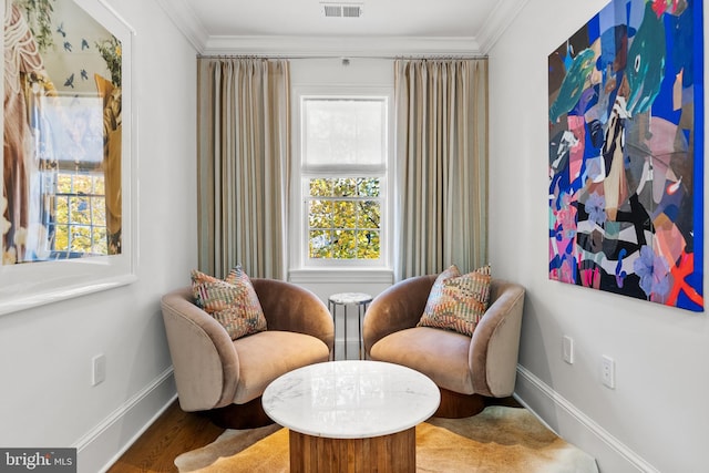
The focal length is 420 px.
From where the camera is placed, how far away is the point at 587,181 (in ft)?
6.61

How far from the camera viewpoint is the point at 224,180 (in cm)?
335

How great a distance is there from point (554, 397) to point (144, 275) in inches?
96.2

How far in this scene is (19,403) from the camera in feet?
4.97

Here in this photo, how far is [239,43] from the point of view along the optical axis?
11.0ft

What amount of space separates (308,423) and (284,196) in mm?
2152

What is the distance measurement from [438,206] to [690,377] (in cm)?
214

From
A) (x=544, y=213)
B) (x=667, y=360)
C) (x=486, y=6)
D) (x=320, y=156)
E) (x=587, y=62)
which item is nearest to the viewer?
(x=667, y=360)

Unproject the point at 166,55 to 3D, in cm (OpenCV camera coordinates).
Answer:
(-124, -119, 277)

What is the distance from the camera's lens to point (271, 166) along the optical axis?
11.2 feet

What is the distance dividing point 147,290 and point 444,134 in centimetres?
244

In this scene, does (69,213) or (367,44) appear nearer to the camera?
(69,213)

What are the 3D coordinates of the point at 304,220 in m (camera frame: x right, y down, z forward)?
(-0.43, -0.13, 3.61)

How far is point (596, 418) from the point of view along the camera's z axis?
6.50 feet

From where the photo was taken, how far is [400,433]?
1.60 metres

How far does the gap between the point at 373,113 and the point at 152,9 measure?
5.80 ft

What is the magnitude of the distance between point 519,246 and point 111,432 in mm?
2590

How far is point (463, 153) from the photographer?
3400 millimetres

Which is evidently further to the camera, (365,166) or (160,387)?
(365,166)

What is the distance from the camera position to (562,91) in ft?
7.39

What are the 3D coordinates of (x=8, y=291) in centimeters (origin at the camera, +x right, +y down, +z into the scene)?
(-119, 19, 144)

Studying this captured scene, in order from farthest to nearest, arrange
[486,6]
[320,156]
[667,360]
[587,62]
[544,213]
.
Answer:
[320,156] → [486,6] → [544,213] → [587,62] → [667,360]

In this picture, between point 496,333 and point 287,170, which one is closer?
point 496,333
